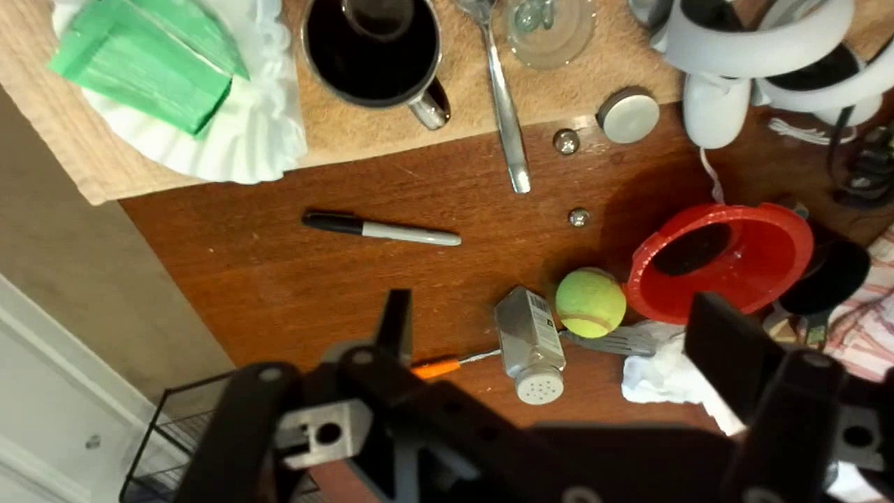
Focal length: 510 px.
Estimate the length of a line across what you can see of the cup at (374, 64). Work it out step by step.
Physical span ≈ 6.9 cm
Edge pixels: (309, 64), (438, 64)
Apparent span = 438 - 309 = 129 px
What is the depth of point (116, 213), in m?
1.321
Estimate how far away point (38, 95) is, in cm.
35.3
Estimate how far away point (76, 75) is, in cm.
29.6
